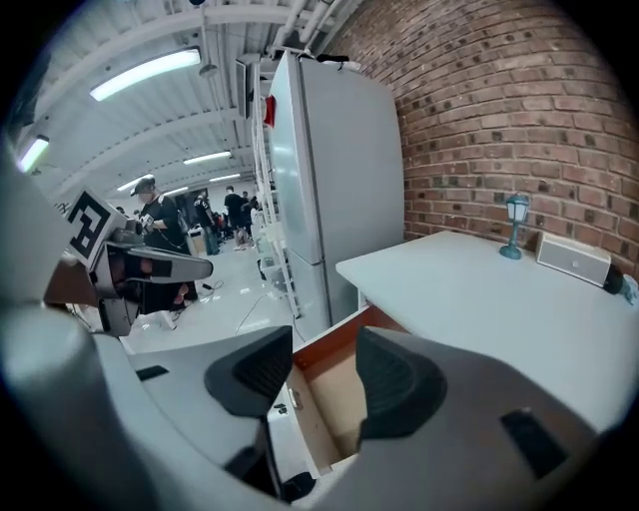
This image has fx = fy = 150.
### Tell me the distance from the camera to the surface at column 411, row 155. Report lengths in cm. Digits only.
63.9

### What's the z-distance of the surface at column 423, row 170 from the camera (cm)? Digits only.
61.1

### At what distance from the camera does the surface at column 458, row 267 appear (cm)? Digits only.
29.7

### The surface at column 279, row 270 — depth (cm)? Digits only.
117.5

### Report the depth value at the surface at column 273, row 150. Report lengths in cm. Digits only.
69.5

